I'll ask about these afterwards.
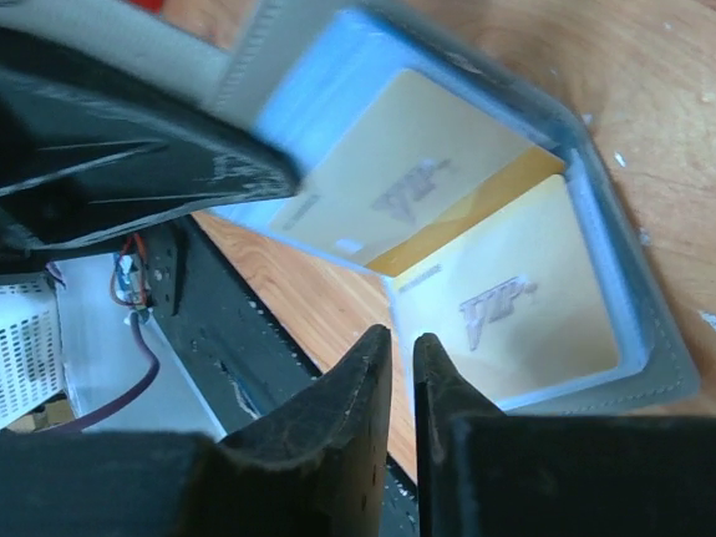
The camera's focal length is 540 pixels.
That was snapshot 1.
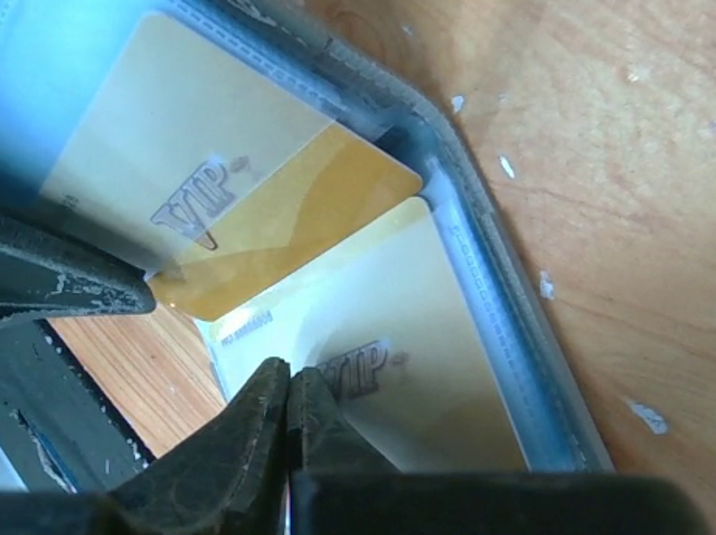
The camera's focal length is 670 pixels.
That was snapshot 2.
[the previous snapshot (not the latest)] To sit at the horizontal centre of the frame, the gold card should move left.
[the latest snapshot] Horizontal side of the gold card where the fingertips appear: right
